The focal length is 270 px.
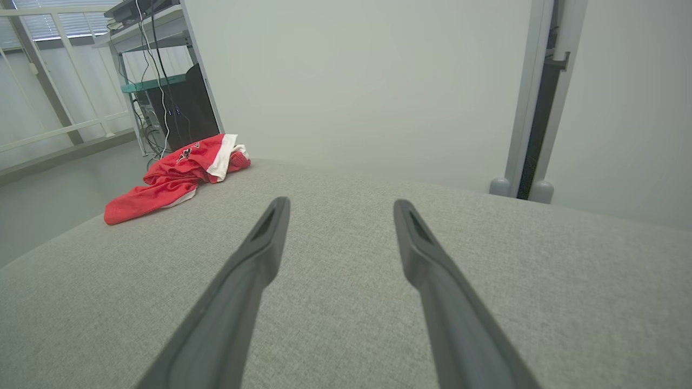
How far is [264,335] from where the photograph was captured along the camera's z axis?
188mm

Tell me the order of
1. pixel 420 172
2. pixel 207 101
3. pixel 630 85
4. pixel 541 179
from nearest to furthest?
pixel 630 85 → pixel 541 179 → pixel 420 172 → pixel 207 101

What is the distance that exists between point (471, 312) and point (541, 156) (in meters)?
0.635

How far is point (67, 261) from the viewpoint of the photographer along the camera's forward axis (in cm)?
31.0

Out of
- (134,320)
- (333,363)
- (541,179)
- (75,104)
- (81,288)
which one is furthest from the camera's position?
(75,104)

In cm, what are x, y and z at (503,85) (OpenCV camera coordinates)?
(32.0, -21.4, 52.5)

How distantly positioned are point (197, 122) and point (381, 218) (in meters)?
1.913

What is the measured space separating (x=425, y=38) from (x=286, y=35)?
0.391 meters

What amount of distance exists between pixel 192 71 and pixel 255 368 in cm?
188.8

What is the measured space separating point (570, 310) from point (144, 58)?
2.409 m

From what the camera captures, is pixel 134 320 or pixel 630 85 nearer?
pixel 134 320

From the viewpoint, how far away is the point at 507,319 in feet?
0.575

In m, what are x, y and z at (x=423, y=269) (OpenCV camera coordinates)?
(0.024, 0.023, 0.079)

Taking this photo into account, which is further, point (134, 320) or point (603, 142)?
point (603, 142)

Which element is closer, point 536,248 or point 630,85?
point 536,248

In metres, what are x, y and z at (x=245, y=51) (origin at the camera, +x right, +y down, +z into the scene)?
(-0.316, -0.444, 0.829)

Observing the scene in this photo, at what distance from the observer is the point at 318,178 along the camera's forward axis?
17.24 inches

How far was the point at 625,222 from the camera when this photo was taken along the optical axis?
0.266 m

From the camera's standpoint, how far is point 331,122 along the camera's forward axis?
78.3 centimetres

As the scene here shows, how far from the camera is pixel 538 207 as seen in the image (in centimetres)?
30.9

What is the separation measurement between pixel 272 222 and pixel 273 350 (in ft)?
0.438

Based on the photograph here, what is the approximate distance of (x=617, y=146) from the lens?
1.559 feet

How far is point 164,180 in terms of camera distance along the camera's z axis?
412mm
